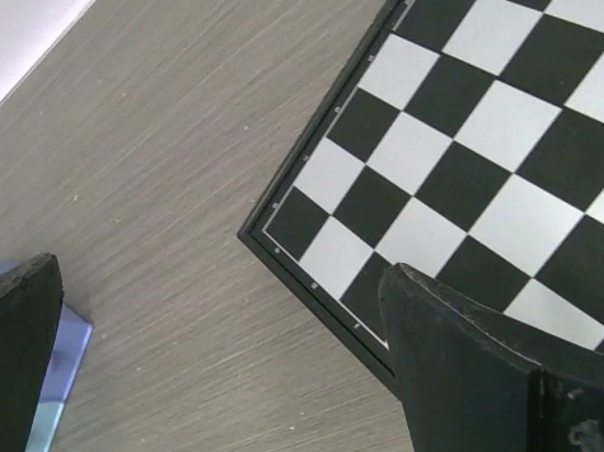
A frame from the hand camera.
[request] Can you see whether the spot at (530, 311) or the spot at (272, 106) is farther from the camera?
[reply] spot at (272, 106)
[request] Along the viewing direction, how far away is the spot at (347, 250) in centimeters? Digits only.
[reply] 31.7
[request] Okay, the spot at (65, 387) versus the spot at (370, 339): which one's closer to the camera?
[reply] spot at (370, 339)
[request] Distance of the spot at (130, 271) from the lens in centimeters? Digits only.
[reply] 45.1
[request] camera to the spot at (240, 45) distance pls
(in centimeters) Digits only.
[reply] 42.7
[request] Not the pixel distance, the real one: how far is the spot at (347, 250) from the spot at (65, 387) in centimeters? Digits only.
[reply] 30.2
